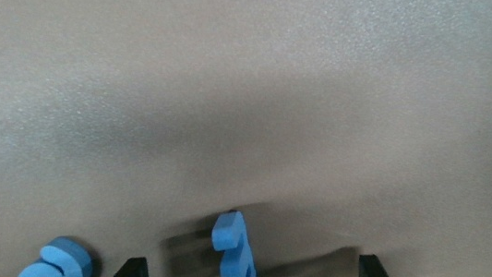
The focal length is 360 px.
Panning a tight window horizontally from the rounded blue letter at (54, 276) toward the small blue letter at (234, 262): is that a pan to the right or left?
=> right
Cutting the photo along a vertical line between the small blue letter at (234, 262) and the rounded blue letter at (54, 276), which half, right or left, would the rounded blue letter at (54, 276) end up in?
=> left
